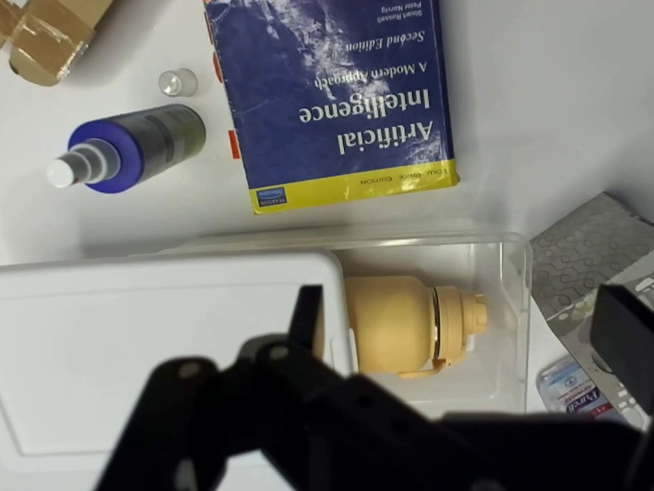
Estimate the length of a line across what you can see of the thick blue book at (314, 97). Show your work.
Physical span ≈ 18.0 cm
Opposite edges: (228, 108), (446, 81)
Apparent span = √((446 − 228)² + (108 − 81)²) = 220 px
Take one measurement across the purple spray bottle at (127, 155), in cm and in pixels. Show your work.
Physical span ≈ 5.0 cm
Opposite edges: (119, 115), (133, 186)
Apparent span = √((133 − 119)² + (186 − 115)²) = 72 px
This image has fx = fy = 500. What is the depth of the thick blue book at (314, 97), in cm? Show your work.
Depth = focal length × physical span / apparent span = 500 × 18.0 / 220 = 40.9 cm
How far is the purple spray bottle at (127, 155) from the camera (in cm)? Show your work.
Depth = focal length × physical span / apparent span = 500 × 5.0 / 72 = 34.7 cm
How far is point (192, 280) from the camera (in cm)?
37.4
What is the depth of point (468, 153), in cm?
47.6
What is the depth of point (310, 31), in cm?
39.5
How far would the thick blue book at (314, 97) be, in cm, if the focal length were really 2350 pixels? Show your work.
Depth = focal length × physical span / apparent span = 2350 × 18.0 / 220 = 192.3 cm
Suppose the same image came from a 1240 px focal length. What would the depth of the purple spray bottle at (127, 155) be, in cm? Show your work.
Depth = focal length × physical span / apparent span = 1240 × 5.0 / 72 = 86.1 cm
